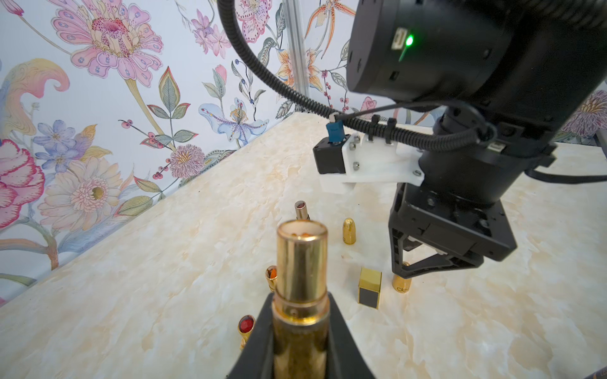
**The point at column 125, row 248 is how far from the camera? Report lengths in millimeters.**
Depth: 384 millimeters.

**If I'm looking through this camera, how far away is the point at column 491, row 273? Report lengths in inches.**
10.2 inches.

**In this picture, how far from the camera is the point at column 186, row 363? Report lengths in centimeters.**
23.5 centimeters, roughly.

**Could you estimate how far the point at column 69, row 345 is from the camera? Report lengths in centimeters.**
Around 26.9 centimeters.

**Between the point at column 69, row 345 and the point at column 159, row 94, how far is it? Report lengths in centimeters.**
I get 41.9 centimeters.

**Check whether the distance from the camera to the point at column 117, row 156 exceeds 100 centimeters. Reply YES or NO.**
NO

